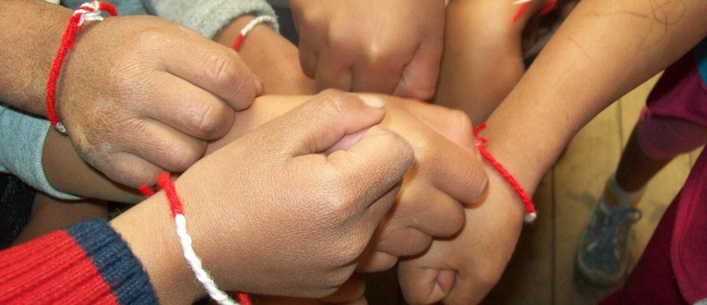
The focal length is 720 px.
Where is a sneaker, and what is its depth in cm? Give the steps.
Pixel: (607, 244)
Endpoints: (595, 284), (617, 206)
Apparent span = sqrt((617 - 595)^2 + (284 - 206)^2) = 81 px
Actual span ≈ 13.3 cm
Depth = focal length * actual span / apparent span = 720 * 13.3 / 81 = 118.2 cm
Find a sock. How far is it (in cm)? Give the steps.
Pixel: (619, 195)
Endpoints: (604, 192), (637, 199)
Apparent span = sqrt((637 - 604)^2 + (199 - 192)^2) = 34 px
Actual span ≈ 5.8 cm
Depth = focal length * actual span / apparent span = 720 * 5.8 / 34 = 122.8 cm
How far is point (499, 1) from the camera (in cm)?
89.3
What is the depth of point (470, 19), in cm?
90.0
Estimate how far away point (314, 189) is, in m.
0.612
